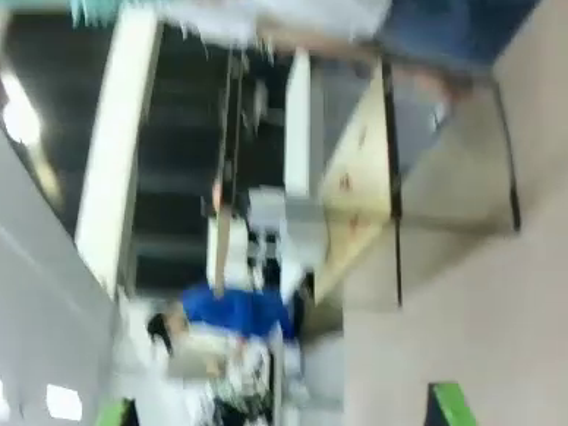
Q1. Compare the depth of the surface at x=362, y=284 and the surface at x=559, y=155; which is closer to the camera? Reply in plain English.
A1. Should be the surface at x=559, y=155.

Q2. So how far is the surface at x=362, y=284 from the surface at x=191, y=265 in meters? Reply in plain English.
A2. I get 5.40 m.

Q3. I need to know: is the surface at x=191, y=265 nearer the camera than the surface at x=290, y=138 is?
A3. no

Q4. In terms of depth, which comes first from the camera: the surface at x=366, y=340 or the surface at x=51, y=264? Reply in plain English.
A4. The surface at x=366, y=340 is closer.

